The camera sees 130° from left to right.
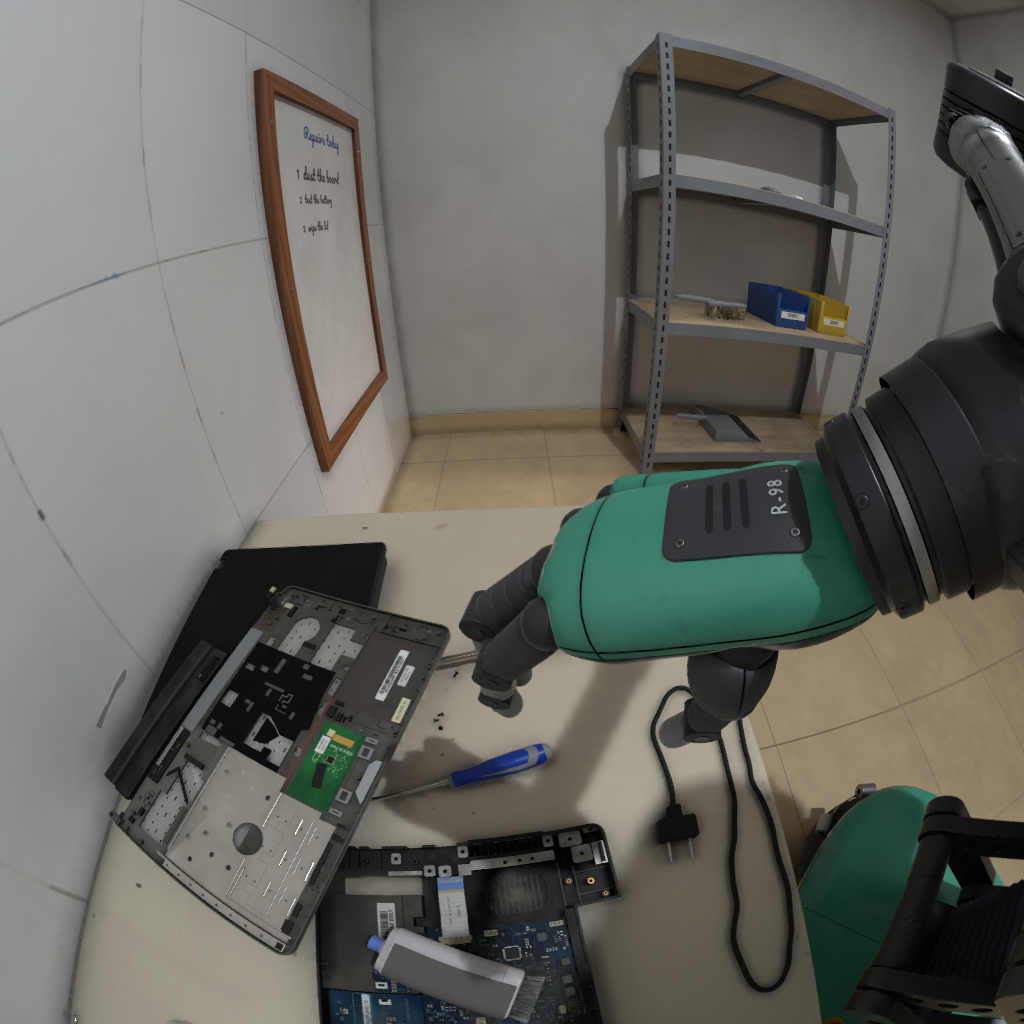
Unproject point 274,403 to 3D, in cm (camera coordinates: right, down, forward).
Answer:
(-44.9, -20.5, 75.9)

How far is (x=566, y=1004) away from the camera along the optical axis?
18.3 cm

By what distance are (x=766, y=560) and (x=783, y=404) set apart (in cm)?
217.7

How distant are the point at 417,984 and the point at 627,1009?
0.16 metres

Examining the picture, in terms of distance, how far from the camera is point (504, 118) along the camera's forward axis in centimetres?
116.1

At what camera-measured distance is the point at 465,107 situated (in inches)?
44.50

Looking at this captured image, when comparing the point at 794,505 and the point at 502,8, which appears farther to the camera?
the point at 502,8

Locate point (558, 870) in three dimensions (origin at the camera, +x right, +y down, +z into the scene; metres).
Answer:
(0.037, 0.288, 0.283)

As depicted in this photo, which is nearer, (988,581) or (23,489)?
(988,581)

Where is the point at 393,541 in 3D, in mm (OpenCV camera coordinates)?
(-173, 43, 643)

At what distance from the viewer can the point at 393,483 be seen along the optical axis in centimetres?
161.3

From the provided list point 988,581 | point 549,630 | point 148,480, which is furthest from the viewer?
point 148,480

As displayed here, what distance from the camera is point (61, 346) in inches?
10.66

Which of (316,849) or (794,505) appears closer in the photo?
(794,505)

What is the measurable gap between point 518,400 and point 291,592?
58.44 inches

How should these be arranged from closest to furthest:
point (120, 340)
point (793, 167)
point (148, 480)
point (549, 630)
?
point (549, 630), point (120, 340), point (148, 480), point (793, 167)

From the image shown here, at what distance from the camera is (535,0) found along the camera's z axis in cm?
84.7

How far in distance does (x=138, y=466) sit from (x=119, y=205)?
0.33 meters

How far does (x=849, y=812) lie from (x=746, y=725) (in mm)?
337

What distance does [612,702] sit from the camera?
1.387 feet

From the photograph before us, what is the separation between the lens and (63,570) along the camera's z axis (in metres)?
0.29

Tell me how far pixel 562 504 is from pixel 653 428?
0.41 metres

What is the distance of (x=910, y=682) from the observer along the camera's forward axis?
78.5 cm
